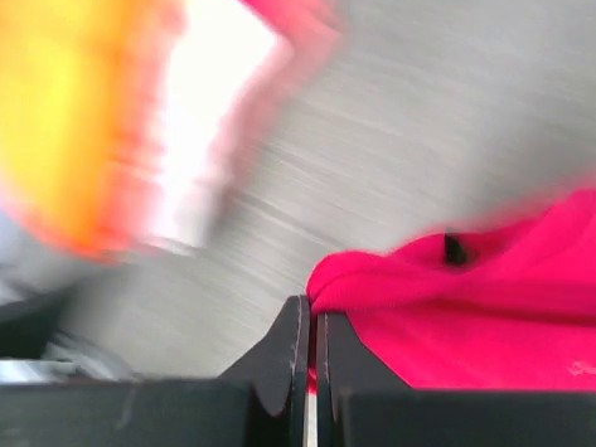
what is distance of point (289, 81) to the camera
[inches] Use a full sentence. Along the camera's viewing axis, point (289, 81) is 16.2 in out.
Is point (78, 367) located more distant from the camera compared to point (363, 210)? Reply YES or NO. YES
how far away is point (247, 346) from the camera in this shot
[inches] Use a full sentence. The distance between the camera and point (247, 346) comes out to 17.7 in.
